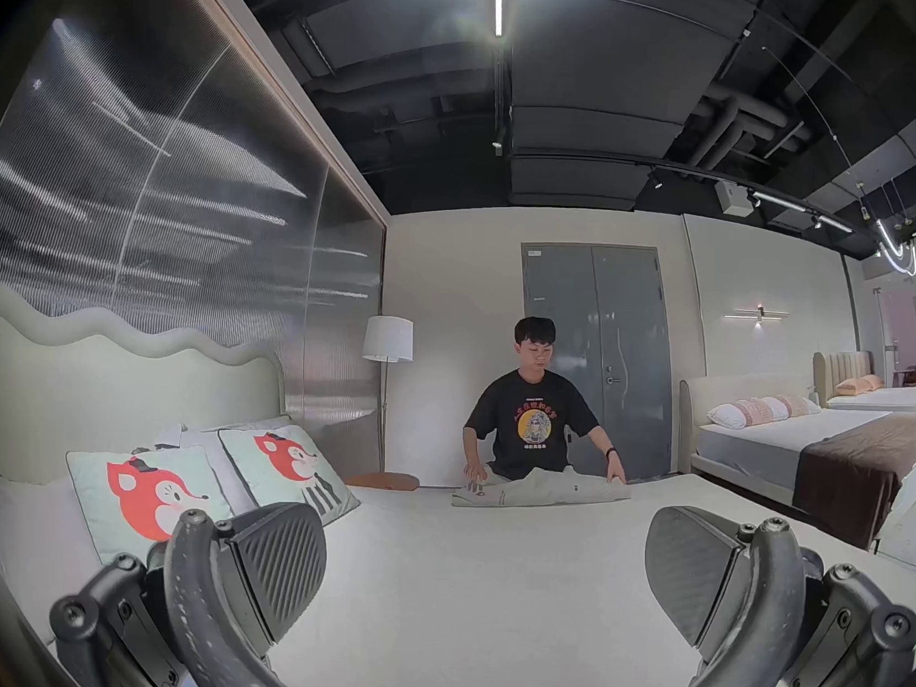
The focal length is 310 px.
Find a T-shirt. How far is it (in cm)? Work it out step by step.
Pixel: (528, 415)
Edge pixels: (493, 448), (579, 393)
Apparent size = sqrt((579 - 493)^2 + (448 - 393)^2) = 102 px
Real size: about 50.5 cm
Distance from the camera = focal length * real size / apparent size = 310 * 50.5 / 102 = 153.5 cm
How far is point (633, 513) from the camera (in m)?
0.907
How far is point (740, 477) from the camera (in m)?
1.745
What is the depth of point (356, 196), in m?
2.315
